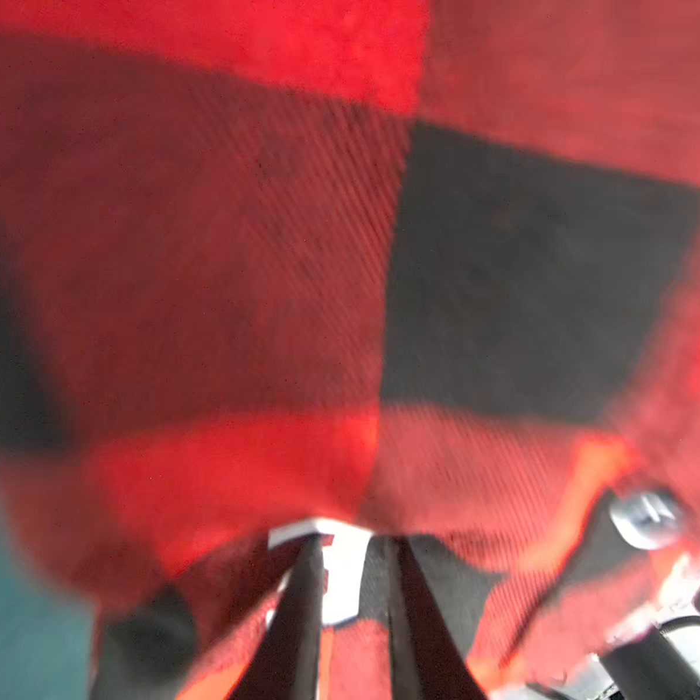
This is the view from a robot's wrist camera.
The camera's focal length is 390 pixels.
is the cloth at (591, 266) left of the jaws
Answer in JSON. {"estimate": false}
